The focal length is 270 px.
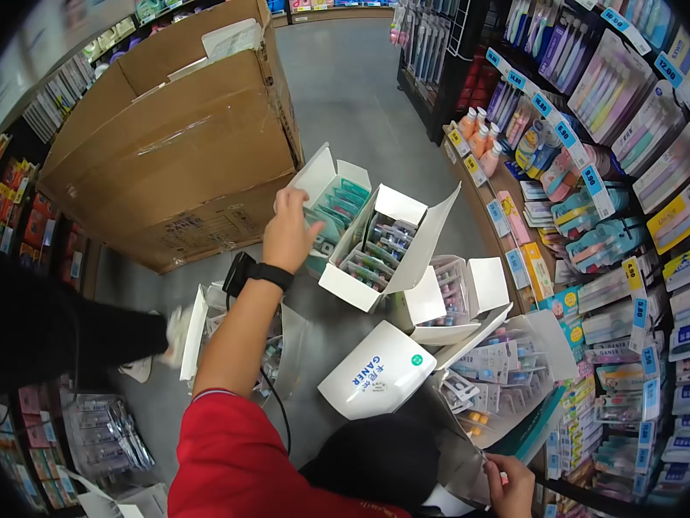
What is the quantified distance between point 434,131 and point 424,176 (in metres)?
0.206

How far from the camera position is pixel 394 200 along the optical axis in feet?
1.717

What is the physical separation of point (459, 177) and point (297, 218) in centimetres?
63.9

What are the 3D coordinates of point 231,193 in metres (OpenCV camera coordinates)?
(-0.242, -0.138, 0.517)

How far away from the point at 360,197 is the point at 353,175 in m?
0.055

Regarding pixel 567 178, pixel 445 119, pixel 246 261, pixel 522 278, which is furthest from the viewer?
pixel 445 119

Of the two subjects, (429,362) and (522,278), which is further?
(522,278)

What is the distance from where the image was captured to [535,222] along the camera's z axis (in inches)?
23.79

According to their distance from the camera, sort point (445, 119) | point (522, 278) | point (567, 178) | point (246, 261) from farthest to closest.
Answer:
point (445, 119)
point (522, 278)
point (567, 178)
point (246, 261)

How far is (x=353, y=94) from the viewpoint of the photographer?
1038 millimetres

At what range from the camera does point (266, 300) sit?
0.345 metres

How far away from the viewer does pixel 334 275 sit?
1.476 feet

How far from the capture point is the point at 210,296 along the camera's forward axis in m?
0.476

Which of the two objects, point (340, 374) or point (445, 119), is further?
point (445, 119)

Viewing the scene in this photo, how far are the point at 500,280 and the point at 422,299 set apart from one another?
0.489ft

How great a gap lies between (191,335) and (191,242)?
341 millimetres

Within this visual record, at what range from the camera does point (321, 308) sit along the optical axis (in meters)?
0.740

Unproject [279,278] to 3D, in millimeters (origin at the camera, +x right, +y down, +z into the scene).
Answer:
(-94, 28, 371)

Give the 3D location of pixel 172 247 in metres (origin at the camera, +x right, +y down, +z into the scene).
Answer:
(-0.525, -0.035, 0.682)

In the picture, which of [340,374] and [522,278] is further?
[522,278]

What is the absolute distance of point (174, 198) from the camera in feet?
1.522

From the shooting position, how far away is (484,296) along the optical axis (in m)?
0.436

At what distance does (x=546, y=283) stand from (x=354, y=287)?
48.6 cm
